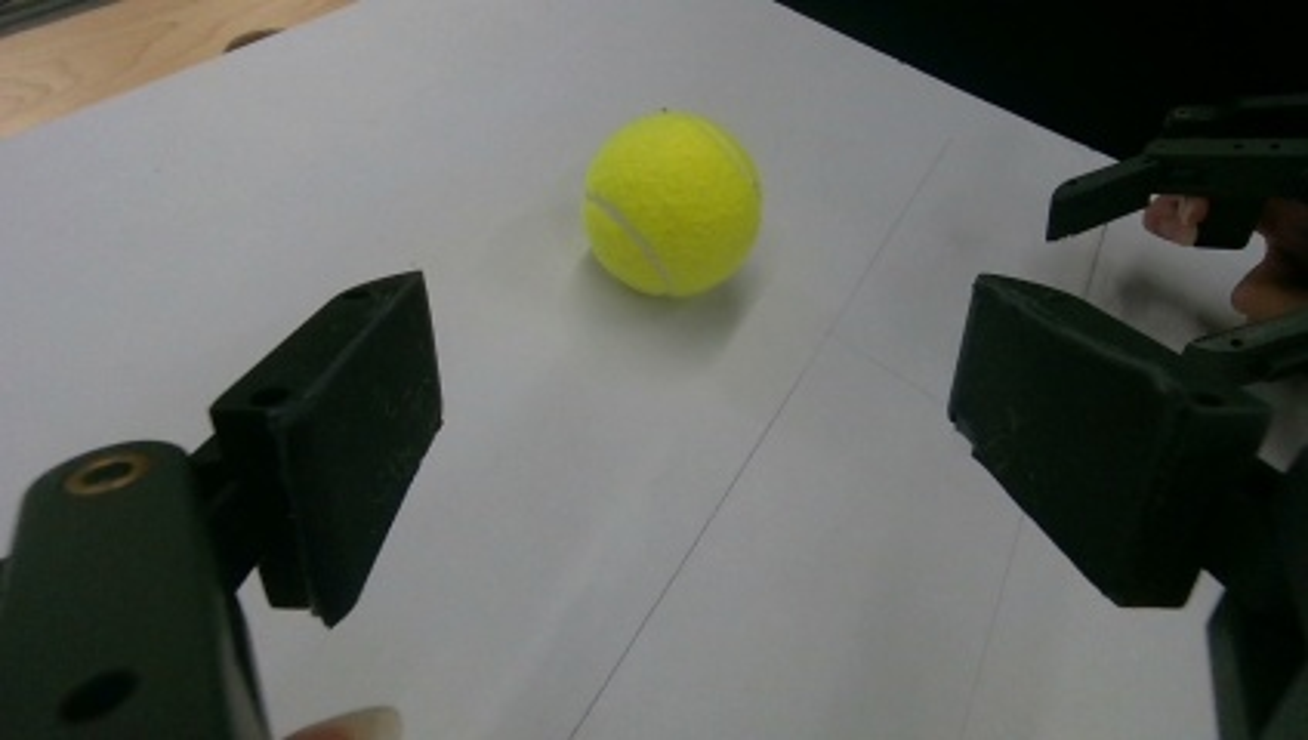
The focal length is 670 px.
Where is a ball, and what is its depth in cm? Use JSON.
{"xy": [674, 205], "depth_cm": 21.9}
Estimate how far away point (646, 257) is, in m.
0.23
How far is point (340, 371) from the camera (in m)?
0.08
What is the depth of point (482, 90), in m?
0.33
